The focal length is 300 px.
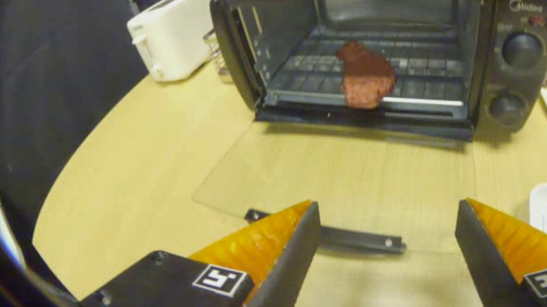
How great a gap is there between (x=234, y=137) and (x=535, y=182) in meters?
0.381

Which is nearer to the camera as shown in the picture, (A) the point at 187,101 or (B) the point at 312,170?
(B) the point at 312,170

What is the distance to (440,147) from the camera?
0.973ft

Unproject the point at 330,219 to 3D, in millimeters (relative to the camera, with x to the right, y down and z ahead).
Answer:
(51, 76, 284)

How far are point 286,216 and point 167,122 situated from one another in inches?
16.21

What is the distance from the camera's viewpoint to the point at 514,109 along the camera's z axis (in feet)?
0.678

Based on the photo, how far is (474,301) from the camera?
17.5 cm

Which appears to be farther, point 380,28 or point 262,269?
point 380,28

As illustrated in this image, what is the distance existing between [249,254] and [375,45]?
1.299 feet

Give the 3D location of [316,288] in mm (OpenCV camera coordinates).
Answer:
(24, 140, 239)

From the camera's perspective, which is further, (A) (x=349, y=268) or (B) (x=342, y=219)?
(B) (x=342, y=219)

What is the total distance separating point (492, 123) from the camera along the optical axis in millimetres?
244

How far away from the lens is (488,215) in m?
0.108

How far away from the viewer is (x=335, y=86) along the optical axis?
346 mm

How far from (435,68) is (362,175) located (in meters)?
0.185

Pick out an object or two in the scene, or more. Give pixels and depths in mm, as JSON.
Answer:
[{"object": "black toaster oven", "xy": [504, 32], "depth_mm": 164}, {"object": "white toaster", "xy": [174, 29], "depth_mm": 509}]

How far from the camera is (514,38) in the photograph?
0.161 m

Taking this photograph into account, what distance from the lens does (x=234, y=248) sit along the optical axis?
11.9cm
